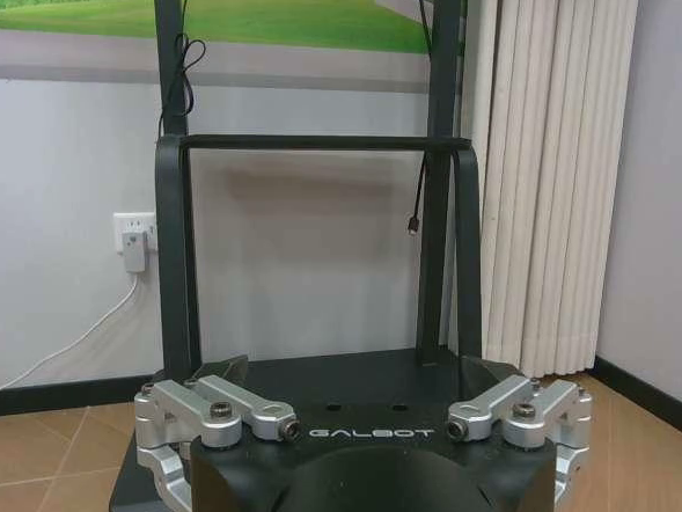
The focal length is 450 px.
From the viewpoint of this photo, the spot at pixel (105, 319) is 972 mm away.
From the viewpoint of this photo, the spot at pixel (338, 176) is 1033 mm away.
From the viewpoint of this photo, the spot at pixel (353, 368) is 1028 mm away.
